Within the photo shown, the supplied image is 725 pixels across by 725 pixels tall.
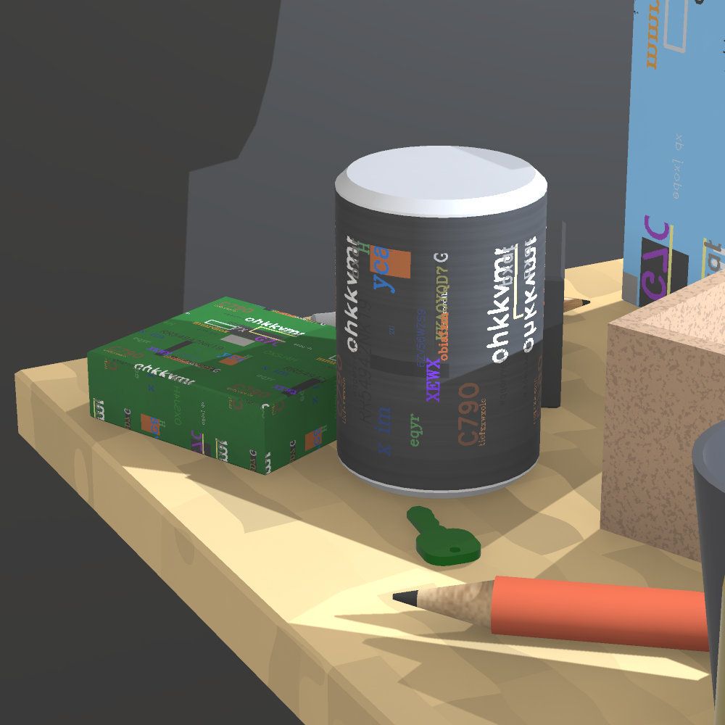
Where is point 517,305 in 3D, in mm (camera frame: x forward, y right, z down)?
(760, 53, -20)

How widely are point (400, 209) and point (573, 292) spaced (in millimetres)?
254

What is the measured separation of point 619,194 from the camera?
1.35 m

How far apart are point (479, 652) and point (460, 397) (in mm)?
115

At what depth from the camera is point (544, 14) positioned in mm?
1280

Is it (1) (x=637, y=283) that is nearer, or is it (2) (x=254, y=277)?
(1) (x=637, y=283)

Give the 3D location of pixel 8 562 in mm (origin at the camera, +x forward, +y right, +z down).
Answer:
(1230, -197, 111)

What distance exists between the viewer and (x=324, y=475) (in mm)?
798

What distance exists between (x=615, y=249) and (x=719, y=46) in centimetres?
48.1

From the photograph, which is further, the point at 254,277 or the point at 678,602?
the point at 254,277

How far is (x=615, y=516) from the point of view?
0.75m

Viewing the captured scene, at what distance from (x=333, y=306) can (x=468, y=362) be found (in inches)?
20.56

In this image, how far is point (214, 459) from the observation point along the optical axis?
31.98 inches

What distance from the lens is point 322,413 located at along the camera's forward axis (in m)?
0.82

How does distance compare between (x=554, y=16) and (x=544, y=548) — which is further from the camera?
(x=554, y=16)

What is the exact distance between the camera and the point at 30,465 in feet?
3.99

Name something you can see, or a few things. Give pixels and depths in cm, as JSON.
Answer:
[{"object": "box", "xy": [223, 383], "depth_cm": 80.8}, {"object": "key", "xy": [442, 540], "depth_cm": 74.1}]

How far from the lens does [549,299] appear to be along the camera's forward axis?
839 mm
